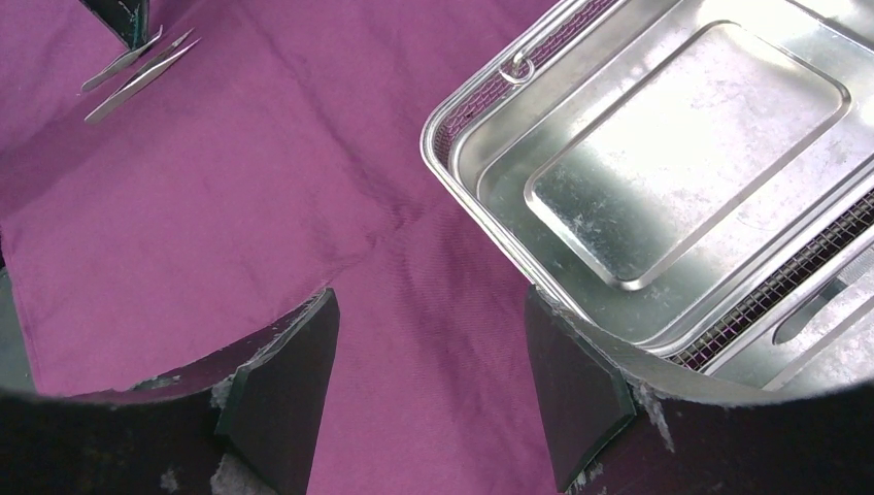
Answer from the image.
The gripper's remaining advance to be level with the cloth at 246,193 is 16.9cm.
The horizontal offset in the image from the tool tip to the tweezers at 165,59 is 24.9cm left.
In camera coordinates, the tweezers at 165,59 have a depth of 41.0cm.
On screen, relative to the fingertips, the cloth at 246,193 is higher.
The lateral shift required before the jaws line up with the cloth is 14.4cm left.
